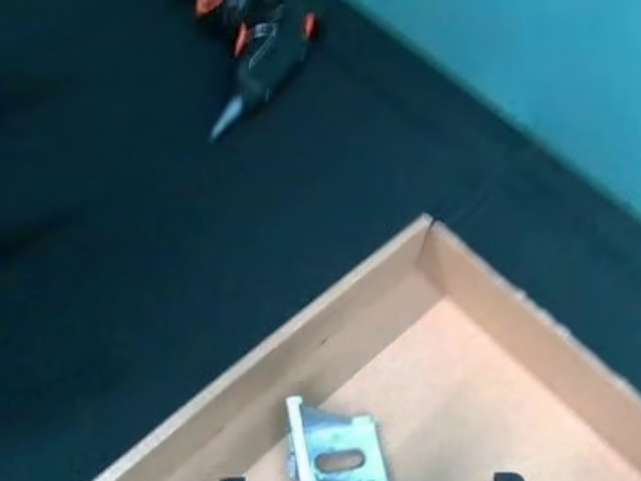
> Compute the norm of the vector from the spot at (498, 0) to the spot at (162, 343). (Unit: millimetres) Leave out the unit.
562
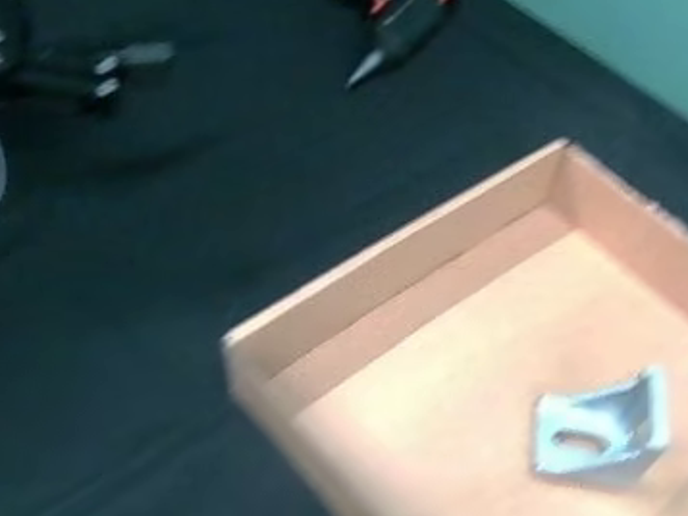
> Compute the norm of the vector from the spot at (378, 449) to the spot at (33, 368). (Unit: millimetres) Leave out the unit.
151
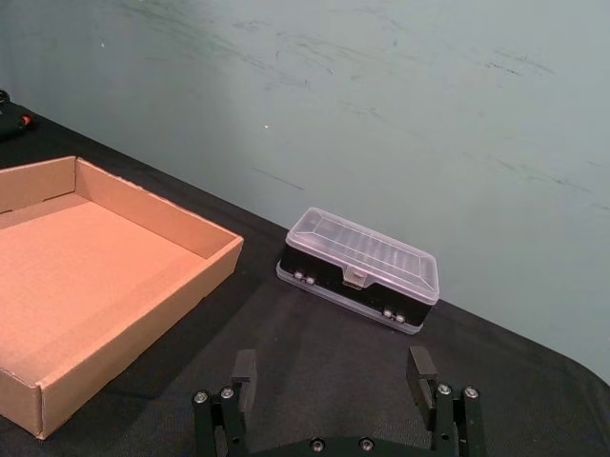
> Compute the norm of the vector from the spot at (541, 138) to the spot at (30, 247). (Unit: millimetres) Leave out the unit.
667
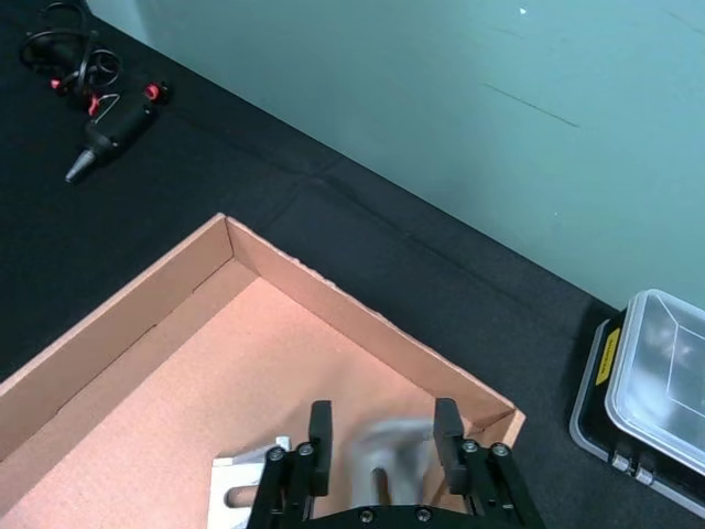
> Compute the norm of the vector from the spot at (314, 106) to the spot at (58, 153). (Unit: millimetres) Leave out the unit.
482
